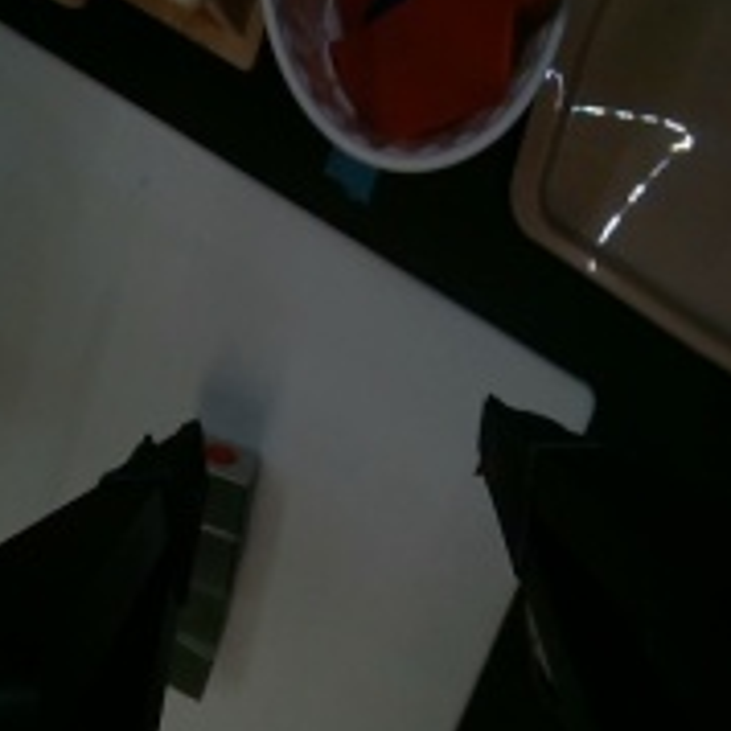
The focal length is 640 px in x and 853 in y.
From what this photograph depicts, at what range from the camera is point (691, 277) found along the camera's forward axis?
32.8 centimetres

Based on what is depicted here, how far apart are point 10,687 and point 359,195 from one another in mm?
279

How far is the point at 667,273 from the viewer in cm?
32.8

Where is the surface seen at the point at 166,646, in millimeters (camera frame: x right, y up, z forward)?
(-36, -39, 114)

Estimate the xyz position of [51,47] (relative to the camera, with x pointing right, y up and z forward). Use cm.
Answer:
(-16.5, 12.5, 32.4)

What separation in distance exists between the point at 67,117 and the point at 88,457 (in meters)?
0.143

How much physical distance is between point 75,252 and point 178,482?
0.869ft

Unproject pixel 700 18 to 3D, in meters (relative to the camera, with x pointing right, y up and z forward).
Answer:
(0.158, 0.123, 0.317)

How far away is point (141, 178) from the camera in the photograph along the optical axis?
333 millimetres

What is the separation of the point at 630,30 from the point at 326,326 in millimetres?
182

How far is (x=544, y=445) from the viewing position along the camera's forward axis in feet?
0.389

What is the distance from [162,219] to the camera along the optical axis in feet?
1.103

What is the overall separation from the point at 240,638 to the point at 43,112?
0.805 ft

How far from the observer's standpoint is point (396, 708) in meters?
0.365

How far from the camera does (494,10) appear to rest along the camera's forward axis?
8.14 inches

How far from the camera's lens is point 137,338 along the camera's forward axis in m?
0.350

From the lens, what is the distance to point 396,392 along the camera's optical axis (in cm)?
34.1

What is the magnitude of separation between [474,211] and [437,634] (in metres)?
0.172
